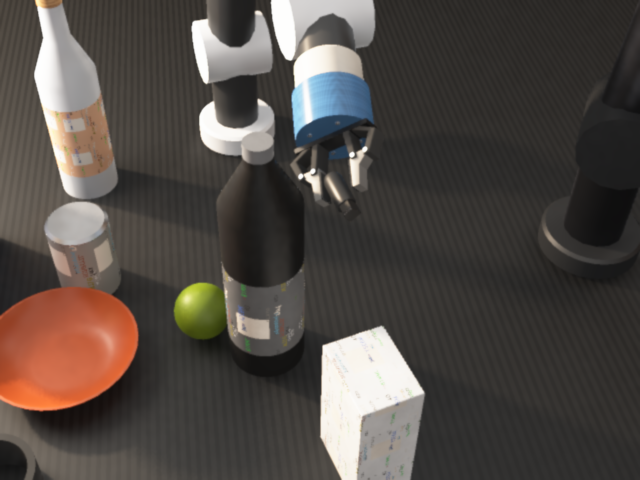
The bowl at (64, 347) lies at roughly 102 centimeters from the camera.
The depth of the point at (60, 77) is 107 centimeters.
Measured from the camera, the bottle at (262, 261) is 86 centimeters away.
The z-distance from the camera to the plug at (341, 195) is 84 centimeters.
